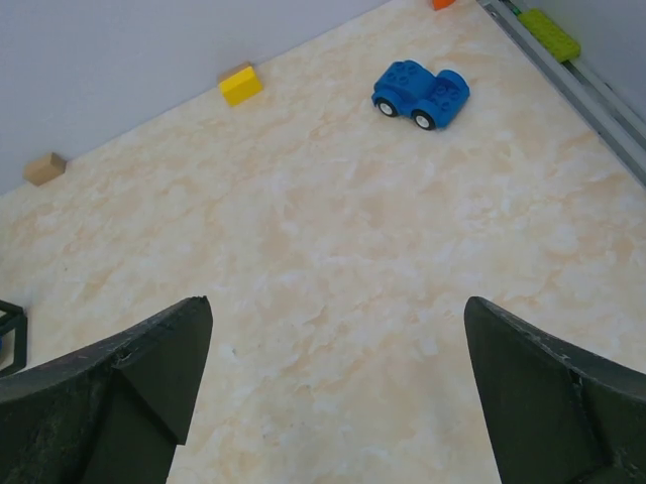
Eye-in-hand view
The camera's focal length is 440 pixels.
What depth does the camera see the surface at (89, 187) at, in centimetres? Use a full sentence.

The range from the camera to the surface at (89, 187) is 62.2 cm.

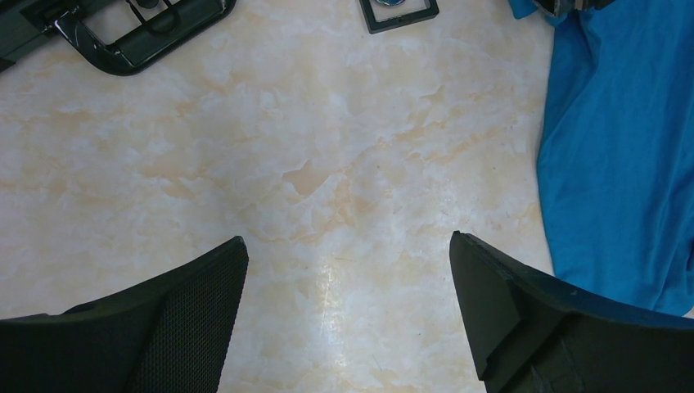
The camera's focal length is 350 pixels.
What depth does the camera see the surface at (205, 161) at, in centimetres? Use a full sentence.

The range from the camera to the surface at (205, 161) is 31.6 cm.

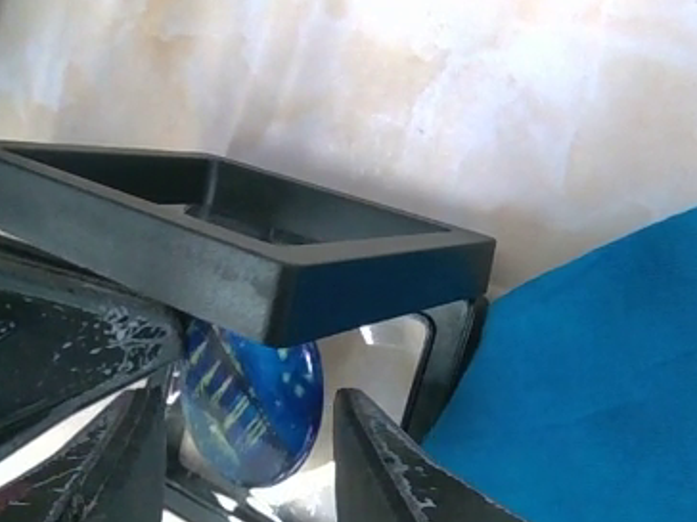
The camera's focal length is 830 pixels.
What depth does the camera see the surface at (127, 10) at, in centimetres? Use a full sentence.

The range from the camera to the surface at (127, 10) is 20.0 cm.

